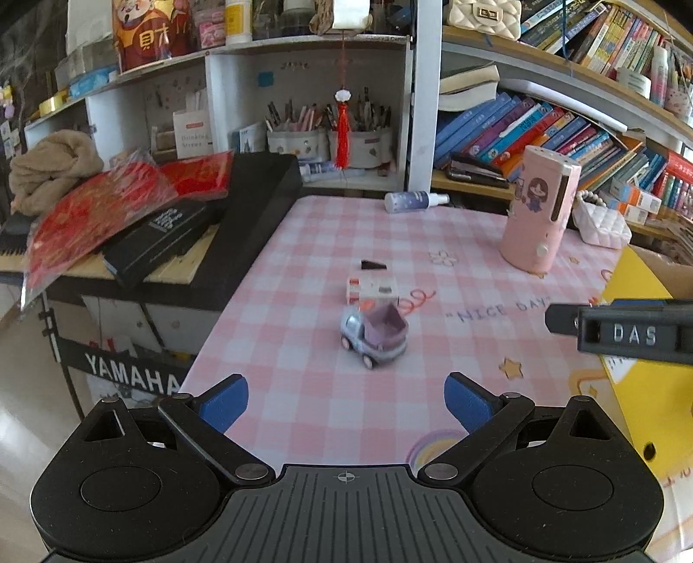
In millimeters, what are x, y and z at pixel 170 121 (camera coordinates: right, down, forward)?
(-542, -541, 768)

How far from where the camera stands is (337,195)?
2.033ft

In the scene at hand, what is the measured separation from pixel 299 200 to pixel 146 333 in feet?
2.750

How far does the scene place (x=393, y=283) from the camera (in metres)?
0.357

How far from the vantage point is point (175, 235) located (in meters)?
0.378

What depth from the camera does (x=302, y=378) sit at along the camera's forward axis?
0.892 feet

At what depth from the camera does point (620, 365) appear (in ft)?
0.796

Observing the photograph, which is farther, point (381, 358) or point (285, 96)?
point (285, 96)

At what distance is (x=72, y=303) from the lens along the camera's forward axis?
1.361 metres

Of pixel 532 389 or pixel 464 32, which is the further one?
pixel 464 32

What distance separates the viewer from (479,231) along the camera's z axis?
0.493 m

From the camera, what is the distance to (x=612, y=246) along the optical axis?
0.479m

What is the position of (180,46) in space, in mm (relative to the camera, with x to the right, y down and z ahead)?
(-373, -561, 479)

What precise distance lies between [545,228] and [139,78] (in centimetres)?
98.9

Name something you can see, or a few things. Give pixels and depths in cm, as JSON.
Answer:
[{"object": "small grey-and-purple toy truck", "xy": [375, 337], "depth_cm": 26.8}, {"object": "pink checked bench", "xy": [303, 390], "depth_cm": 26.3}]

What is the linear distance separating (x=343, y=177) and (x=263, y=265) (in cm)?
34.1

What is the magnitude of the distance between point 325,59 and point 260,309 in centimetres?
69.0

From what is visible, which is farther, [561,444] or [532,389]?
[532,389]
